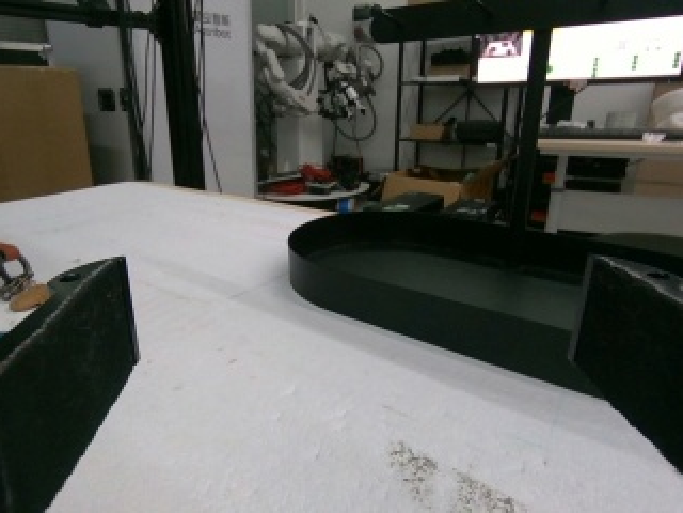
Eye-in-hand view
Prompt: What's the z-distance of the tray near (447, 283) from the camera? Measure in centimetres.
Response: Roughly 35.0 centimetres from the viewpoint.

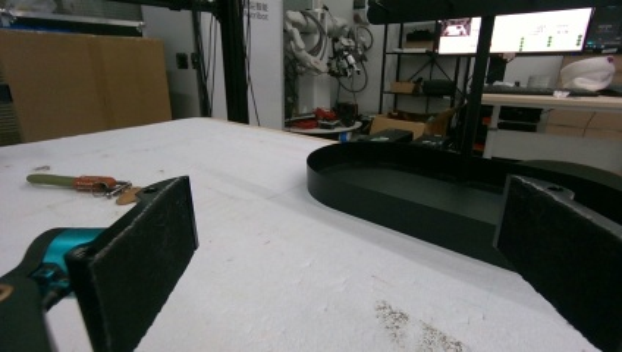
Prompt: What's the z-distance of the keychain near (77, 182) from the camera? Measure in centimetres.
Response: Roughly 33.0 centimetres from the viewpoint.

